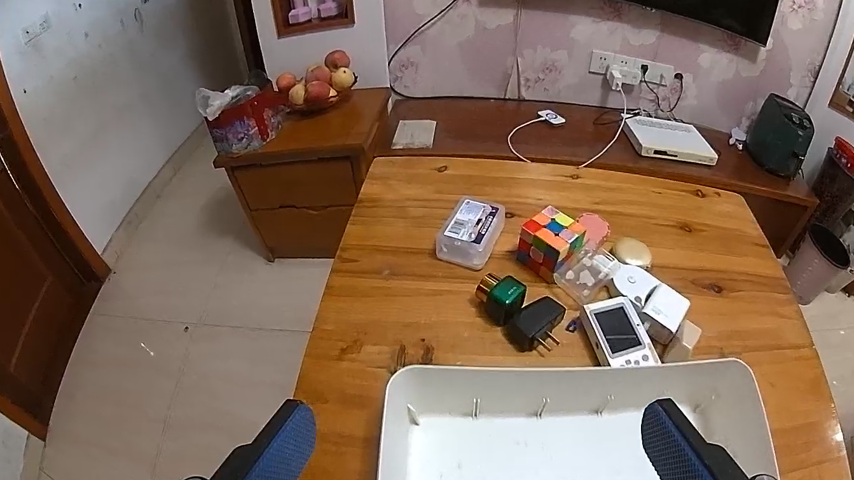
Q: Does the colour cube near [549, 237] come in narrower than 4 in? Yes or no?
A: Yes.
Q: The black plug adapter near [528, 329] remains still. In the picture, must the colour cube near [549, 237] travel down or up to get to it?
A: Down.
